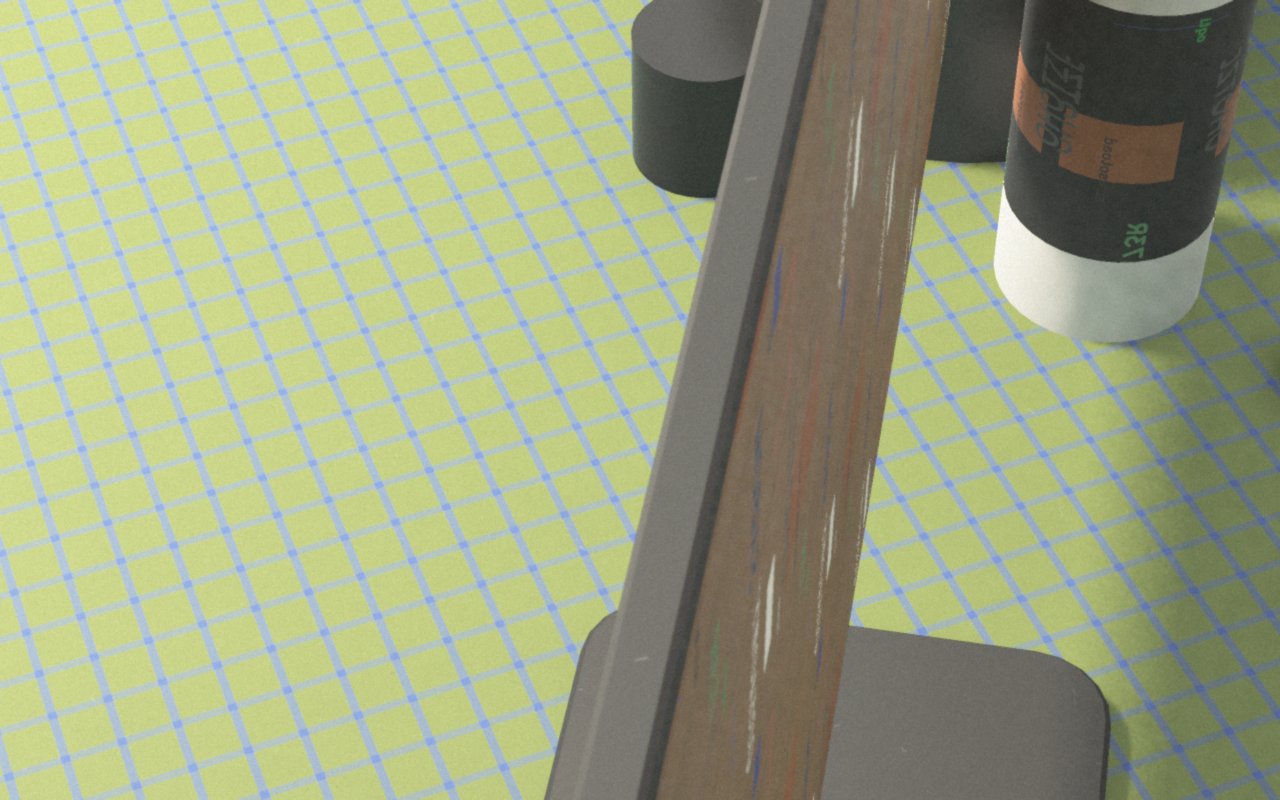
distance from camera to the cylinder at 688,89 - 1004 mm
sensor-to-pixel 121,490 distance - 944 mm
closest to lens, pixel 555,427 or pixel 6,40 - pixel 555,427
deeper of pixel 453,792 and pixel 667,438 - pixel 453,792
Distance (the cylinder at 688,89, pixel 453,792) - 288 mm
